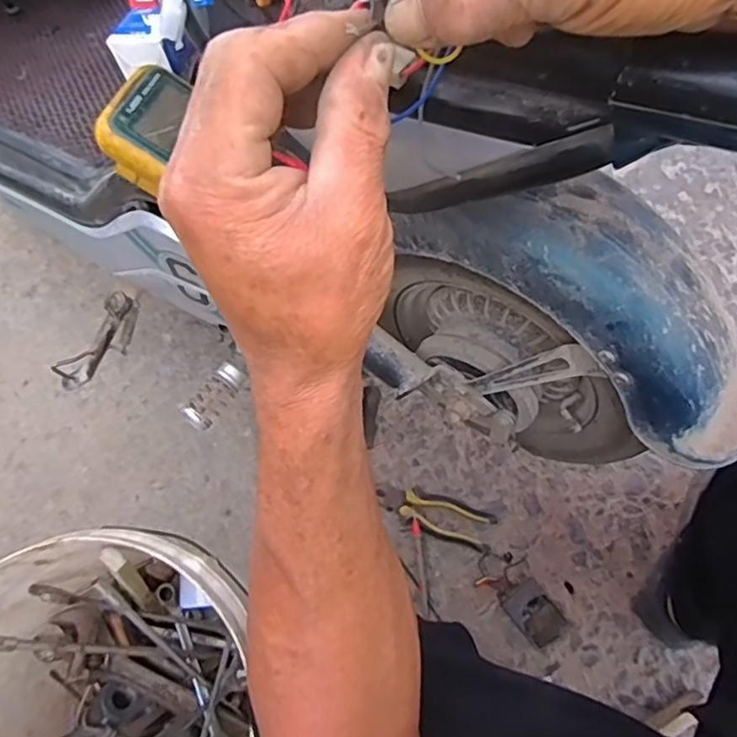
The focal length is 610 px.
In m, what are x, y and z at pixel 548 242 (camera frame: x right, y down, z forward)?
(0.124, -0.087, 0.416)

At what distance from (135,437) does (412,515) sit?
0.45 m

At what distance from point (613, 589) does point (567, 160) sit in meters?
0.74

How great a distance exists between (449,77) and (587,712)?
0.44m

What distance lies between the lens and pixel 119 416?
0.98 meters

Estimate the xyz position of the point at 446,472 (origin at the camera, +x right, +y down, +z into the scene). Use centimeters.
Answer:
(11.7, 15.4, 91.0)

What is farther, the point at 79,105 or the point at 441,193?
the point at 79,105

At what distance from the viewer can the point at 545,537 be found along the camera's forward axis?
34.65 inches

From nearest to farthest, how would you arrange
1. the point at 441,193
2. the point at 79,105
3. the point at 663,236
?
1. the point at 441,193
2. the point at 663,236
3. the point at 79,105

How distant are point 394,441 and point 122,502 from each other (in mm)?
419

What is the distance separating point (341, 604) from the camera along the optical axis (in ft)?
0.91

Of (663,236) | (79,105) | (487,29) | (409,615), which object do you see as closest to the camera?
(487,29)

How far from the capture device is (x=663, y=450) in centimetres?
49.4

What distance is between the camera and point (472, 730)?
41.3cm

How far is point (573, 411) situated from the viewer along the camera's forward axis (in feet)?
1.97

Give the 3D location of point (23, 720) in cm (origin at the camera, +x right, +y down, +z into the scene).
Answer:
(-37.3, 38.1, 68.9)

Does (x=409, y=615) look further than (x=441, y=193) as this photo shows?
No

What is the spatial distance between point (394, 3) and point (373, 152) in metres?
0.05

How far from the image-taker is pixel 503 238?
0.42 metres

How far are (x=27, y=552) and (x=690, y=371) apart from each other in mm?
589

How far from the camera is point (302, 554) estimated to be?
0.852 feet

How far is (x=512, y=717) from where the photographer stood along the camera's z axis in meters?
0.42

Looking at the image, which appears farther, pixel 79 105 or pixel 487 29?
pixel 79 105
